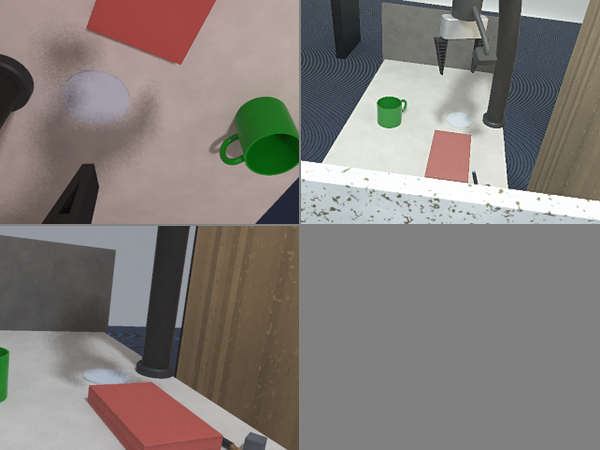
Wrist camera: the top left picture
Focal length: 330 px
fingers to the coaster located at (95,97) how far
[cm] Answer in JSON.
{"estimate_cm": 39.1}
Is the mug located at (270,148) leftwards compared to the claw? Answer in JSON.
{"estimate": false}
Tell me how much farther the gripper must advance to line up with the mug located at (270,148). [cm] Answer in JSON.
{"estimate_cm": 29.2}
